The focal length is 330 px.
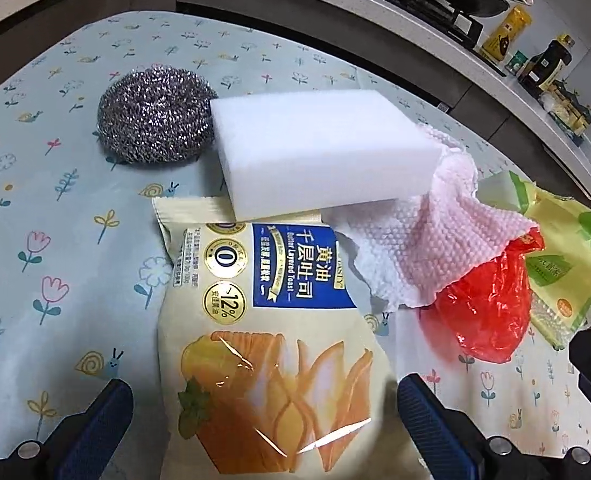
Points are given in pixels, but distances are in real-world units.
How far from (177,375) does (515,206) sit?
0.228 meters

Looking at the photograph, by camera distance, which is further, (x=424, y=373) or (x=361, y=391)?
(x=424, y=373)

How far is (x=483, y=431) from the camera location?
15.7cm

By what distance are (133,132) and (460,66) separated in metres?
0.621

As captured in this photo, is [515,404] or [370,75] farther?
[370,75]

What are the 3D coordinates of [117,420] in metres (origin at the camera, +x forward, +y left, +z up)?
(0.084, 0.057, -0.057)

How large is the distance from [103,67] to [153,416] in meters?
0.283

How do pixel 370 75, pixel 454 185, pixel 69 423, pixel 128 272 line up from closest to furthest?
1. pixel 69 423
2. pixel 128 272
3. pixel 454 185
4. pixel 370 75

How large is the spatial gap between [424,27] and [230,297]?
24.81 inches

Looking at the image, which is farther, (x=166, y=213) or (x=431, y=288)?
(x=431, y=288)

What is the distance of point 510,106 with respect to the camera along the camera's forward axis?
55.9 cm

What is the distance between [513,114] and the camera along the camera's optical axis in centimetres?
58.1

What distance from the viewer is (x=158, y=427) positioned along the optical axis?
0.356 ft

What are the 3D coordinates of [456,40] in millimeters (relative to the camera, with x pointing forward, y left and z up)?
(566, -358, 444)

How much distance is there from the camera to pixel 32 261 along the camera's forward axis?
0.412 feet

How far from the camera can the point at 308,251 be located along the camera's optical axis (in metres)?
0.135

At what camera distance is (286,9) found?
50.9 cm

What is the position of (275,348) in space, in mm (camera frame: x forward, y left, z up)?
(111, 7, -38)

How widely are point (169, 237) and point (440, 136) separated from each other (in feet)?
0.601

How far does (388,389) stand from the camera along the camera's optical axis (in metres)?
0.115

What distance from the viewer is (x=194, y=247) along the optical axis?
12.5 centimetres

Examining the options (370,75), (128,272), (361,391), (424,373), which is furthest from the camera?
(370,75)

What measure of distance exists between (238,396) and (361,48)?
2.098 ft
